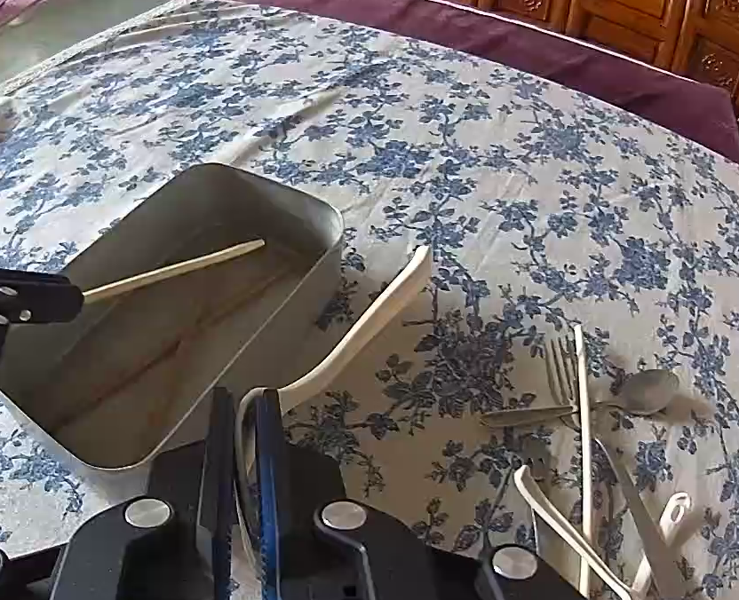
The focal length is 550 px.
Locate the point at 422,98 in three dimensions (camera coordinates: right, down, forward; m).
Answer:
(0.062, -0.209, 0.550)

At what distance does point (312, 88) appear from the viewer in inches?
21.46

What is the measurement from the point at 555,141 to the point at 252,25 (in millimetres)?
426

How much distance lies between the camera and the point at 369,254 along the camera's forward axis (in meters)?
0.39

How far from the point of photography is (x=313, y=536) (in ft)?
0.26

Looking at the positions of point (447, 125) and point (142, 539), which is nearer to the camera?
point (142, 539)

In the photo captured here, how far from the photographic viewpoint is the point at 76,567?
0.203 ft

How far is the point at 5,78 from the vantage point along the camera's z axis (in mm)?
545

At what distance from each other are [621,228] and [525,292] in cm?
14.0

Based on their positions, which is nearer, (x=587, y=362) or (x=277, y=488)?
(x=277, y=488)

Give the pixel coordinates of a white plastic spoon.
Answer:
[363, 322]

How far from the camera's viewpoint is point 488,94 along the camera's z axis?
0.57m

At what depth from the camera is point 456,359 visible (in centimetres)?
33.2

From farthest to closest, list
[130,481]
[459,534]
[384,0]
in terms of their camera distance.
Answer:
[384,0] > [459,534] > [130,481]

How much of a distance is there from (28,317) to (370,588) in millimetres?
189

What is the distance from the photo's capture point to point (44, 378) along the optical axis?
0.918 ft

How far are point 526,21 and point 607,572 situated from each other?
1.18m

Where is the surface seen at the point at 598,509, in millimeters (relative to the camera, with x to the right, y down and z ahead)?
(134, 116, 274)
